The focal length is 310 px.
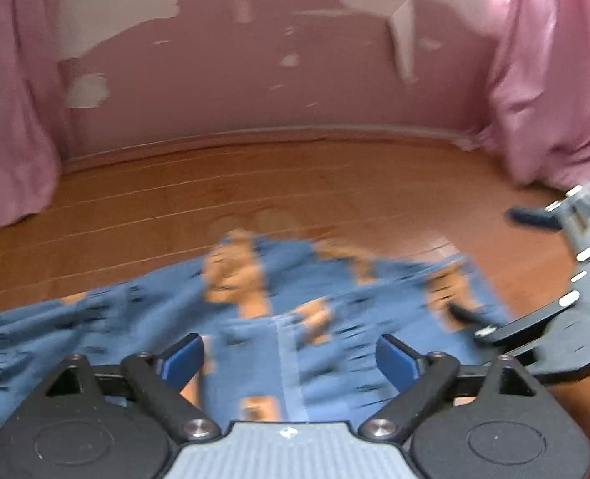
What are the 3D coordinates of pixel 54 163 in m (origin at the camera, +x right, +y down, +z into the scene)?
(-0.332, -0.114, 0.330)

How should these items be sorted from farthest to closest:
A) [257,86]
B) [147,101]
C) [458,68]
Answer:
[458,68] > [257,86] > [147,101]

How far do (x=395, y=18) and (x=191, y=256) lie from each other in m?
0.60

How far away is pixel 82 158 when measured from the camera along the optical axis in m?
0.37

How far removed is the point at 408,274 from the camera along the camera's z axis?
24.9 centimetres

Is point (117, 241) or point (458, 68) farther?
point (458, 68)

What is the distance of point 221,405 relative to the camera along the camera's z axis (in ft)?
0.48

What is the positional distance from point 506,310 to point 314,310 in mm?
179

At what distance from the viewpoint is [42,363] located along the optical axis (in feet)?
0.45

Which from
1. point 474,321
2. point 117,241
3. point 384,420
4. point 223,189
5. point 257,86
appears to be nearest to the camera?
point 384,420

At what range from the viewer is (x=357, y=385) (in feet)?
0.53

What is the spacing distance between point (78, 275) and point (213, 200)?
6.18 inches

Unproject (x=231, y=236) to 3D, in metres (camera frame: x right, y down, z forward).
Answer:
(-0.050, -0.003, 0.243)

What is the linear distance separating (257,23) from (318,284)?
0.45 meters

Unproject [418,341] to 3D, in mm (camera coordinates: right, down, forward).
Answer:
(85, 68, 193)

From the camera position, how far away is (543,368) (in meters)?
0.12

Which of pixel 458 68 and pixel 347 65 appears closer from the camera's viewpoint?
pixel 347 65

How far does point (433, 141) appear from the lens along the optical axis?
0.62m

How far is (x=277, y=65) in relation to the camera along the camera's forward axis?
1.582 ft

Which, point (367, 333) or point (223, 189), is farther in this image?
point (223, 189)

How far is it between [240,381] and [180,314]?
2.48 inches

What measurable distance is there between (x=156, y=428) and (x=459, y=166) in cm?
62.0

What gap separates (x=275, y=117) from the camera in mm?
537
